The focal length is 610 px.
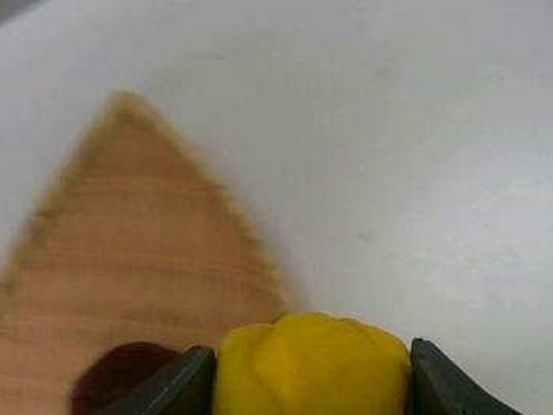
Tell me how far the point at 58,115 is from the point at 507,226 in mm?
273

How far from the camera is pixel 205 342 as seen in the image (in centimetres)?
32.8

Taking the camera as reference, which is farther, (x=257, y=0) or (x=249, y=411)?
(x=257, y=0)

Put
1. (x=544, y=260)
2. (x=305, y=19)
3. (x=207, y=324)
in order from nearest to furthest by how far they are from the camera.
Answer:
(x=544, y=260) → (x=207, y=324) → (x=305, y=19)

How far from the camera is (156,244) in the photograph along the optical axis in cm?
33.4

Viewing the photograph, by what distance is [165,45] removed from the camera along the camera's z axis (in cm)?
38.0

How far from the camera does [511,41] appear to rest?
320 mm

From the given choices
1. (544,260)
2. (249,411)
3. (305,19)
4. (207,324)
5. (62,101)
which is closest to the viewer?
(249,411)

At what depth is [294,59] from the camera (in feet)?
1.163

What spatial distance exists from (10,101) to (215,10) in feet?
0.468

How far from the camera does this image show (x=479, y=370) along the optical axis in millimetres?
294

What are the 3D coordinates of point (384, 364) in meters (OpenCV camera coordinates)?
(0.023, 0.033, 0.126)

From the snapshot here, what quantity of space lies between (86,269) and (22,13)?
18.1 centimetres

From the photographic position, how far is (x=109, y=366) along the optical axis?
297 mm

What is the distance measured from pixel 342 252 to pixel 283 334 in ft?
0.645

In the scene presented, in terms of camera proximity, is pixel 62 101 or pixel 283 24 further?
pixel 62 101

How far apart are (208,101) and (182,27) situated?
0.164 ft

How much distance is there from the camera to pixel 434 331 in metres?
0.304

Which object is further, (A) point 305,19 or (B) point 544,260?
(A) point 305,19

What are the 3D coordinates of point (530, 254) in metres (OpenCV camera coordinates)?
(0.128, 0.023, 0.297)

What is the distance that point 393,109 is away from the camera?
33.2cm

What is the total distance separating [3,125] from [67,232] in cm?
10.7

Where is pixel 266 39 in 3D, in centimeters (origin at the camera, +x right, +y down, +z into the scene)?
(-0.5, -9.4, 36.2)
